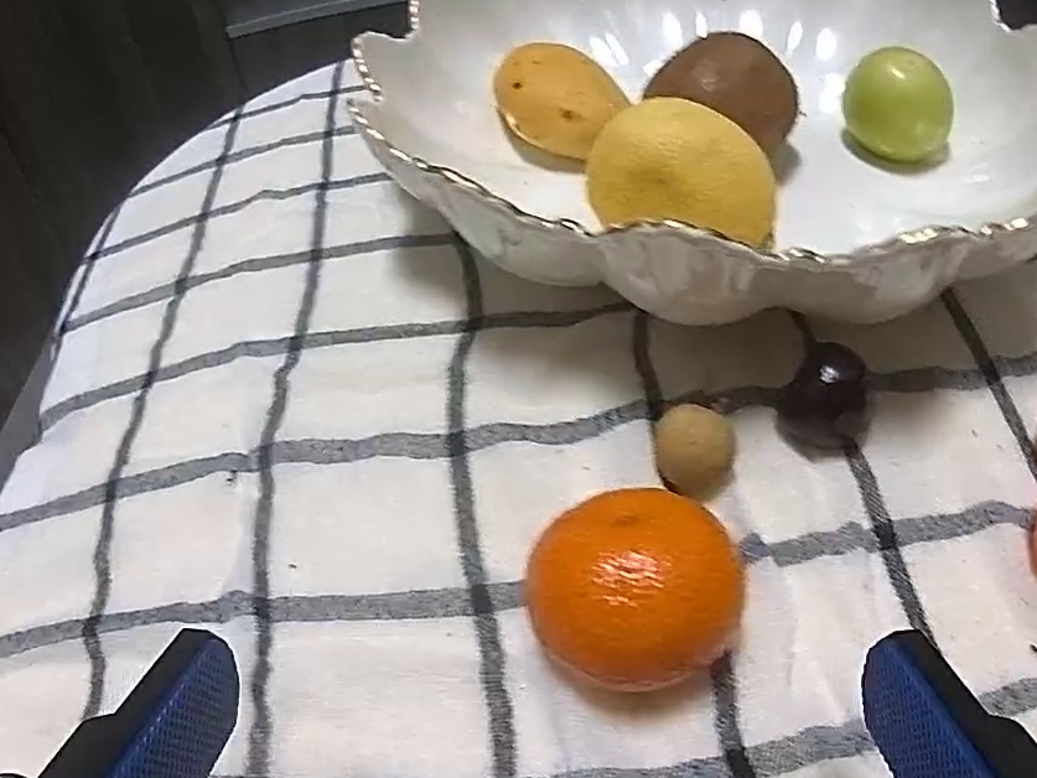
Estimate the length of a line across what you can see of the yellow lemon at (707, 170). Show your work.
Actual span ~ 5.7 cm
Opposite edges: (588, 155), (773, 179)
Span in the image = sqrt((773 - 588)**2 + (179 - 155)**2) = 187 px
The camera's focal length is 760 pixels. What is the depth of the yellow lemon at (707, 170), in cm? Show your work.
Depth = focal length * actual span / span in the image = 760 * 5.7 / 187 = 23.2 cm
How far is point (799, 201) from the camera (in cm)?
27.2
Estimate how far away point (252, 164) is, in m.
0.353
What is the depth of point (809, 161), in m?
0.289
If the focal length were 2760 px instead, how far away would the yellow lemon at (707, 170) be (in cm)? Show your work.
Depth = focal length * actual span / span in the image = 2760 * 5.7 / 187 = 84.1 cm
